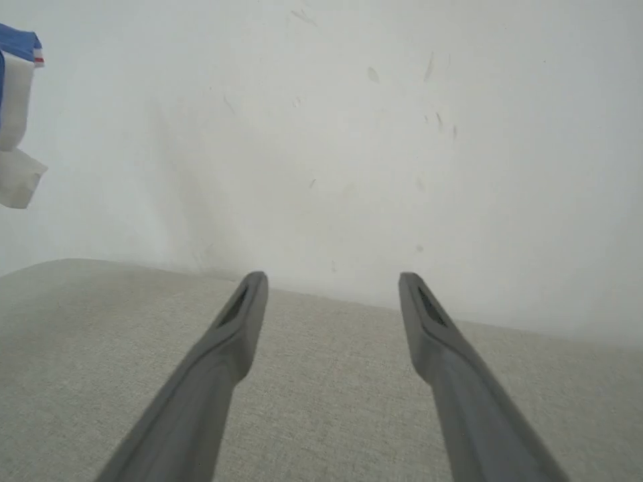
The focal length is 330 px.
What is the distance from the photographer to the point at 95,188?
628 mm

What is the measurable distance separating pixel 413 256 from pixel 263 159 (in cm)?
25.1

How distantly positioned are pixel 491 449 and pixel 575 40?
1.308 feet

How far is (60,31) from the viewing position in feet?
1.677

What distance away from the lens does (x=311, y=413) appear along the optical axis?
0.244 m

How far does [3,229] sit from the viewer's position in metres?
0.814

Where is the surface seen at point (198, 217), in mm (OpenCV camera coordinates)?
(-207, -39, 565)

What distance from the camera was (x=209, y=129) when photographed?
0.487 meters

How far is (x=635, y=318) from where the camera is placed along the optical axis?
0.379 metres

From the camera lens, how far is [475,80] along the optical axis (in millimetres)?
343

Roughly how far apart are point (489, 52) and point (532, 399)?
32.9 centimetres

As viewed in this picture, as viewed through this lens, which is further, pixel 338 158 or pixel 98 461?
pixel 338 158

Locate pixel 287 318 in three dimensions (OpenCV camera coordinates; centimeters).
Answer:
(-3.7, 8.6, 36.6)

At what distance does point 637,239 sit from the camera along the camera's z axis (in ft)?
1.134

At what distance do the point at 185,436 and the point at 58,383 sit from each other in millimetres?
300

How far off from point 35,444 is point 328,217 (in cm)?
36.8

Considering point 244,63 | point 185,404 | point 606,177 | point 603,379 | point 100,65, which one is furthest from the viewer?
point 100,65

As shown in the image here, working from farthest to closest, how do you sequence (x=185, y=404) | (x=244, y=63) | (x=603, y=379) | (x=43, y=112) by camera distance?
1. (x=43, y=112)
2. (x=244, y=63)
3. (x=603, y=379)
4. (x=185, y=404)

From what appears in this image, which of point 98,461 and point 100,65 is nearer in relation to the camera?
point 98,461

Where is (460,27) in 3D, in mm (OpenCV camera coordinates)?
(143, -221, 329)

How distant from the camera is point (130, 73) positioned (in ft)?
1.630

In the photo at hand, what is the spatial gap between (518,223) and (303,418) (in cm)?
32.5

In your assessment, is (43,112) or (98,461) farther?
(43,112)
